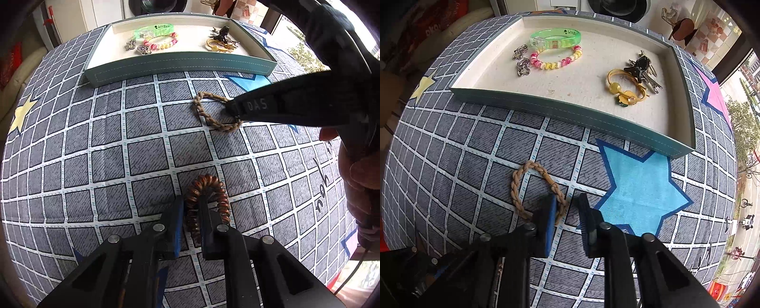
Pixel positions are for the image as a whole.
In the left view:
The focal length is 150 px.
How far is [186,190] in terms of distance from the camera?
5.13 inches

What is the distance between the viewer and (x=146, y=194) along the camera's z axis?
12.4 centimetres

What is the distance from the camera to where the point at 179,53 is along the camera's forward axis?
0.14 meters

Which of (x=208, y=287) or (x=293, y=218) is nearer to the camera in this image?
(x=208, y=287)

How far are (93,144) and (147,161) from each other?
0.07 metres

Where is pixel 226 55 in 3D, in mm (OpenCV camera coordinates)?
(47, -143, 154)

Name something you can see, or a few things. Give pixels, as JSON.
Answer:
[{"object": "brown spiral hair tie", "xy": [221, 189]}, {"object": "pale yellow star", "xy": [22, 114]}]

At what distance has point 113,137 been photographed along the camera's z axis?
0.447 feet

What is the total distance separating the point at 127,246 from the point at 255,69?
0.867 feet

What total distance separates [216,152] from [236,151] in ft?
0.07

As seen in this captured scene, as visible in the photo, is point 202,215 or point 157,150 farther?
point 157,150

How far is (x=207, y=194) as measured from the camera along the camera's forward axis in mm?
124

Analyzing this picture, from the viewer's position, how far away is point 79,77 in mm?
157

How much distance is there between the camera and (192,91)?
0.541ft

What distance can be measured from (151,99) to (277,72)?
0.25 m

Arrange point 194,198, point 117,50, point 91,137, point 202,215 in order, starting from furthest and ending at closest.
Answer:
1. point 117,50
2. point 91,137
3. point 194,198
4. point 202,215

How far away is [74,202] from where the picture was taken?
4.39 inches

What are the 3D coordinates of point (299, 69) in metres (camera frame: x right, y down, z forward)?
(0.290, -0.248, 0.250)
